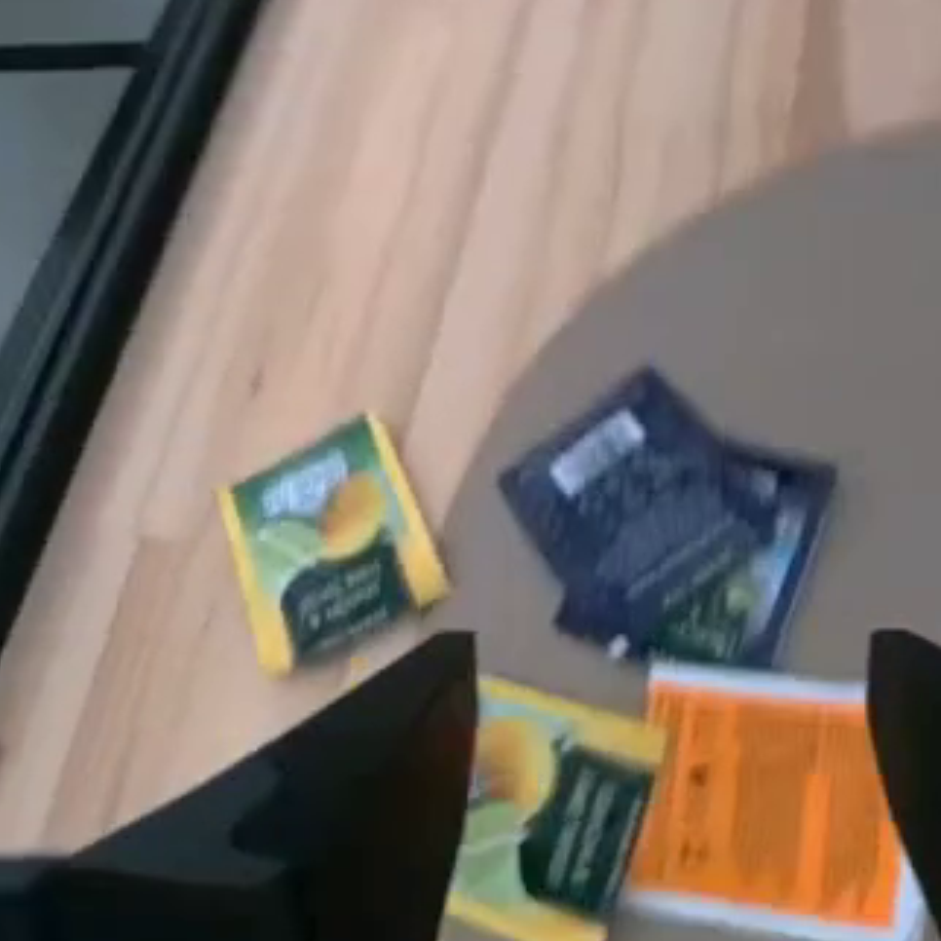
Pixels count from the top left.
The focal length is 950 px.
Would moving the dark blue packet located at [638, 515] rightward in the camera view bring it horizontally closer to the yellow lemon-lime packet located at [328, 533]?
A) no B) yes
A) no
If you cut the photo in half but wanted to keep the dark blue packet located at [638, 515], which half would you keep, right or left?
A) left B) right
B) right
Moving the yellow lemon-lime packet located at [328, 533] the greatest distance sideways to touch a side border, which border, right or left, would it touch?
A) left B) right
B) right
